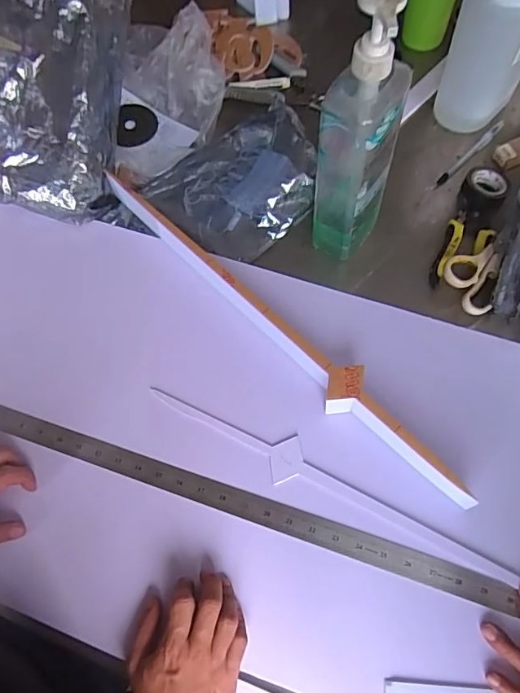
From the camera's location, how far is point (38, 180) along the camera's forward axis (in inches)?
26.75

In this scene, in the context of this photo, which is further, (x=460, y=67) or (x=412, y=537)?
(x=460, y=67)

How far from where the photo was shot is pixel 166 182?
0.722 meters

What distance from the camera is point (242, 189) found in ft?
2.287

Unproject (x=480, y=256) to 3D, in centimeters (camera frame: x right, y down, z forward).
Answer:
(27.5, -10.8, 59.9)

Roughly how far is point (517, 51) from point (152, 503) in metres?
0.702

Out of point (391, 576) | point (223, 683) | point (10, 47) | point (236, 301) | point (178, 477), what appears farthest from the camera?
point (10, 47)

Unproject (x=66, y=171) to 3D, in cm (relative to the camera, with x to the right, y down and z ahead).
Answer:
(-25.6, -22.8, 66.4)

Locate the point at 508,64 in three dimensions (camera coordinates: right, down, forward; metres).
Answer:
(0.318, -0.354, 0.640)

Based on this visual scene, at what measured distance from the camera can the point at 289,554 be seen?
0.470m

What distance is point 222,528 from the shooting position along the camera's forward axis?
19.07 inches

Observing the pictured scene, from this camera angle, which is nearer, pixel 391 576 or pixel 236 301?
pixel 391 576

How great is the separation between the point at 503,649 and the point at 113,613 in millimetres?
383

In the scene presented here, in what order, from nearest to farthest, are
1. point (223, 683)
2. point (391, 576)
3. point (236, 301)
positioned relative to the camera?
point (223, 683), point (391, 576), point (236, 301)

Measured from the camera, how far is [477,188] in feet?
2.172

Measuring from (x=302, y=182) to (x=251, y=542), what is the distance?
458mm

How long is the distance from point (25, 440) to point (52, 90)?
1.549 feet

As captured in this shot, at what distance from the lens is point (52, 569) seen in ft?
1.607

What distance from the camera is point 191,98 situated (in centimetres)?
75.3

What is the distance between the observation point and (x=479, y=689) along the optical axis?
1.335 feet

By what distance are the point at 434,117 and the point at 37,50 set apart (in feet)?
1.833

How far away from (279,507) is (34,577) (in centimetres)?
27.3

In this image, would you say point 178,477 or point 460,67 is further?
point 460,67
